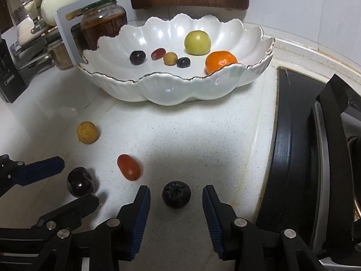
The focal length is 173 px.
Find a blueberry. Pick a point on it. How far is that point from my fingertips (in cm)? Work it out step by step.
Where the fingertips would meet: pixel (177, 190), depth ~ 12.9 cm
Blueberry: pixel (176, 194), depth ~ 12.7 cm
Ahead = object depth - fingertip depth = 12.7 - 12.9 = -0.2 cm
Right of the fingertips ~ -0.1 cm
Down from the fingertips ~ 0.2 cm
Total distance = sqrt(ahead**2 + right**2 + down**2) = sqrt((-0.2)**2 + (-0.1)**2 + 0.2**2) = 0.3 cm
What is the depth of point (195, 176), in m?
0.15
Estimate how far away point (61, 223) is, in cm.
8.7
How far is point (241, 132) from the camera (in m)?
0.17
